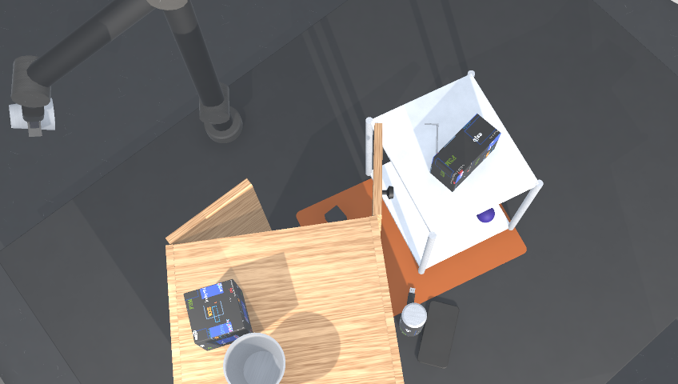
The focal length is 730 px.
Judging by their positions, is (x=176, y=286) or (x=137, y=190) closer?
(x=176, y=286)

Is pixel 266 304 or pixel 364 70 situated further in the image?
pixel 364 70

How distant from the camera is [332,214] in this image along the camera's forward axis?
1.715 m

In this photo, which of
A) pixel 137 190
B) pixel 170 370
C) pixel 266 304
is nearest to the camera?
pixel 266 304

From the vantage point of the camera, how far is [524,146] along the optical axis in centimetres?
179.7

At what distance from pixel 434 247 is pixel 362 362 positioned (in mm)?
646

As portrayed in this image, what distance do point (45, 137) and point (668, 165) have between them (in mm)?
2081

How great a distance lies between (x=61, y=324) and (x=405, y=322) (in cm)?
79.7

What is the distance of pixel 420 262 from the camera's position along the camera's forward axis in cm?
169.6

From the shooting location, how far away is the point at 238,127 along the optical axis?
180.4 cm

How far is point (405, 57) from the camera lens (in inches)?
74.39

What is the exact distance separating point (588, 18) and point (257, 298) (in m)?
1.259

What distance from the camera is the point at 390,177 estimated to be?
176.9 cm

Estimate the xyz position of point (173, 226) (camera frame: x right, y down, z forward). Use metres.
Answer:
(-0.400, 0.082, 1.759)

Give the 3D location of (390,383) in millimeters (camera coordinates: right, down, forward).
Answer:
(77, 286, 1091)

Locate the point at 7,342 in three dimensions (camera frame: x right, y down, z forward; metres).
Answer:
(-1.101, 0.498, 2.426)

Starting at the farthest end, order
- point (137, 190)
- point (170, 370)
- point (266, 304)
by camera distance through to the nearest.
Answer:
point (137, 190) → point (170, 370) → point (266, 304)

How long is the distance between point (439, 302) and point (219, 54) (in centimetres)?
149.8

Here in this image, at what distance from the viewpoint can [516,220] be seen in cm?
164.9

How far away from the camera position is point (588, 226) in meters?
1.723

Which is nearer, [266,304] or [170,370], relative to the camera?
[266,304]

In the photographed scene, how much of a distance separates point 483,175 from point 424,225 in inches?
12.17

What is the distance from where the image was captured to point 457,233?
5.631ft
